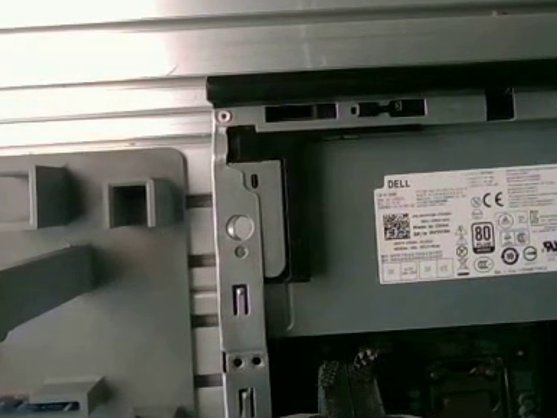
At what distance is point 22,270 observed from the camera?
289 millimetres

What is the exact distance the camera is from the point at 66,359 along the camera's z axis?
1.270 ft

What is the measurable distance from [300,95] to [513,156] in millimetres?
88

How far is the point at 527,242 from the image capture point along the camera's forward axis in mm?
221

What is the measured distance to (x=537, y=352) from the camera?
364mm

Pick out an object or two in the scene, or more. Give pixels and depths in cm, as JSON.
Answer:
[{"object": "holder tray", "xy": [128, 316], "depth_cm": 38.5}, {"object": "power supply", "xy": [458, 245], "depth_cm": 22.3}]

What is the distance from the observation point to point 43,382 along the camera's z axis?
0.388m

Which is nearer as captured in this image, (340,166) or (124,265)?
(340,166)

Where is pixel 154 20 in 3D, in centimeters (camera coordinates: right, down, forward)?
(-8.3, -12.7, 38.1)

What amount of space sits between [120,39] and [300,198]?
229 mm

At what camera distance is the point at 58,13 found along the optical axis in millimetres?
384

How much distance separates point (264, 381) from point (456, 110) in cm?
12.4

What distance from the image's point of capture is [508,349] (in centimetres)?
36.4

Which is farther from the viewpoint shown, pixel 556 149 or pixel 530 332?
pixel 530 332

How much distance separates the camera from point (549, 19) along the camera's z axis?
368 millimetres

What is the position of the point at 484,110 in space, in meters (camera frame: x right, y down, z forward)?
(0.078, -0.037, 0.210)

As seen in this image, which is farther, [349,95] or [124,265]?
[124,265]

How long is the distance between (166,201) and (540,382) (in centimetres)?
26.6
